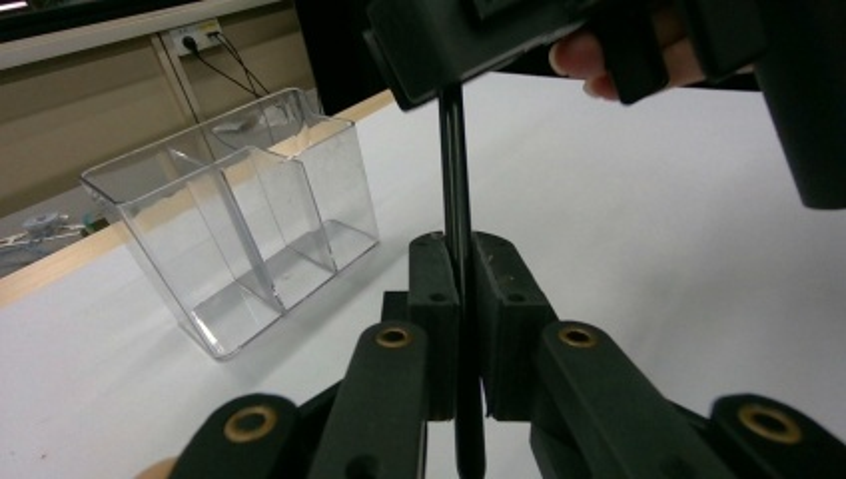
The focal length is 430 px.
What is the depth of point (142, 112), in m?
1.39
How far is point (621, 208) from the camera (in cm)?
29.6
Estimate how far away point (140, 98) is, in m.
1.37
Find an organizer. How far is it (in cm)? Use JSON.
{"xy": [238, 202], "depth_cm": 20.8}
